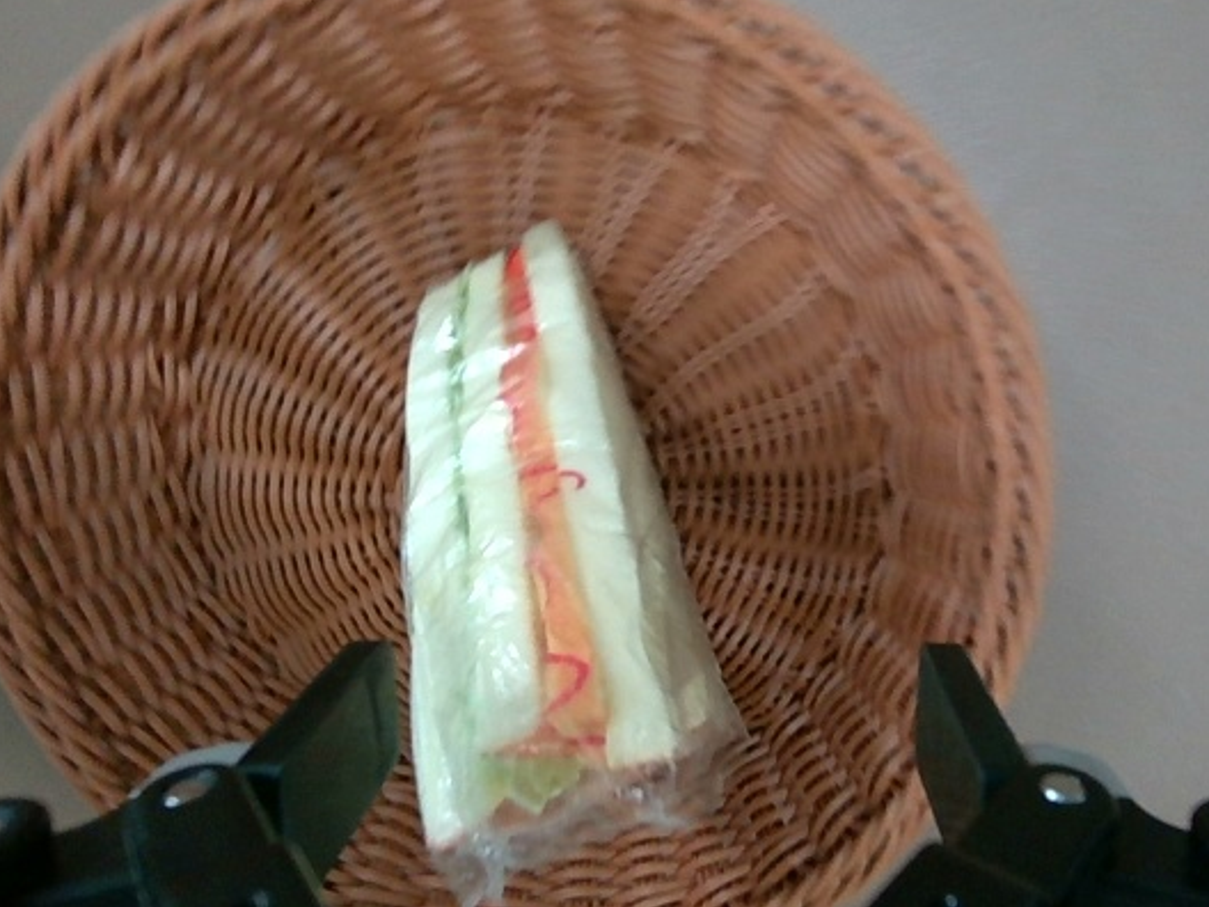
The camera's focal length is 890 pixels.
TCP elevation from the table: 11.6 centimetres
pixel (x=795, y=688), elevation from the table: 2.1 centimetres
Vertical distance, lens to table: 26.8 centimetres
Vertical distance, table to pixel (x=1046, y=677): 0.0 centimetres
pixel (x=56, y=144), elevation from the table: 5.3 centimetres
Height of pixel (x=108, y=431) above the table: 2.6 centimetres
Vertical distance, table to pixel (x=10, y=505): 4.5 centimetres
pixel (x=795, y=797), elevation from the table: 3.5 centimetres
